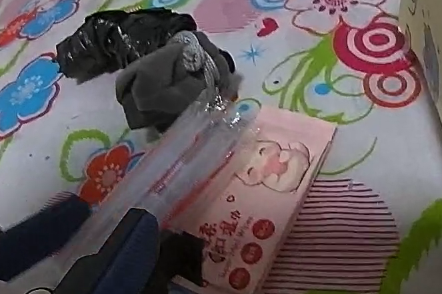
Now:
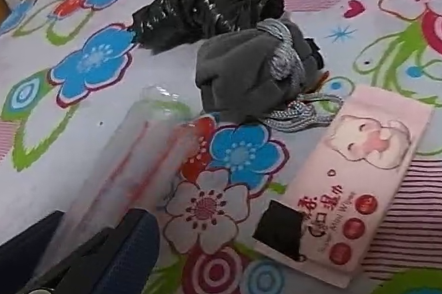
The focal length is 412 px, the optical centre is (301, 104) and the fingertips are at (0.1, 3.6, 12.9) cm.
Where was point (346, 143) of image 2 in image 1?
[246, 168]
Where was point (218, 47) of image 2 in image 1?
[133, 75]
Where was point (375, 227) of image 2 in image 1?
[274, 251]
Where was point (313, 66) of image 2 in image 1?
[222, 89]
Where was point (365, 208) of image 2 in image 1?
[262, 233]
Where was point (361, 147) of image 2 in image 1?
[259, 171]
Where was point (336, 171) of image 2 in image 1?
[235, 197]
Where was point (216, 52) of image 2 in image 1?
[131, 80]
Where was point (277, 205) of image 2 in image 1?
[182, 232]
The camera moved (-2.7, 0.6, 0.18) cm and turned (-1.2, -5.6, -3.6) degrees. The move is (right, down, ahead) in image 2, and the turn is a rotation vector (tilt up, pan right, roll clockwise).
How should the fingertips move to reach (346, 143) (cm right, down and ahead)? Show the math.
Match in image 1: (246, 168)
Lens distortion: small
Corrected for the turn = (246, 168) rotated by (1.2, 5.6, 3.6) degrees = (283, 156)
Disparity in x = 283 - 346 = -63 px
Pixels from centre = 283 - 301 = -18 px
Depth = (focal length * move right - pixels from centre * move ahead) / disparity = (412 * (-2.7) - (-18) * 0.18) / (-63) = (-1112.4 - (-3.24)) / (-63) = -1109.16 / (-63) = 17.6 cm
Right of the camera = (x - centre x) * depth / focal length = (346 - 301) * 17.6 / 412 = 1.9 cm
Down from the camera = (y - centre y) * depth / focal length = (143 - 104) * 17.6 / 412 = 1.7 cm
From the fingertips = (right, down, depth) - fingertips = (1.9, 1.7, 17.6) - (0.1, 3.6, 12.9) = (1.8, -1.9, 4.7) cm
Is that point where the fingertips would close? no
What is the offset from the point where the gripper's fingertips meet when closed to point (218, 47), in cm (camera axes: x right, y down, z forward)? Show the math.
Match in image 1: (133, 75)
Lens distortion: too large to triangulate
Estimated depth ~ 19.1 cm
Right of the camera ~ -4.0 cm
Down from the camera ~ -2.7 cm
From the fingertips = (right, down, depth) - fingertips = (-4.0, -2.7, 19.1) - (0.1, 3.6, 12.9) = (-4.1, -6.3, 6.2) cm
Is that point where the fingertips would close? no
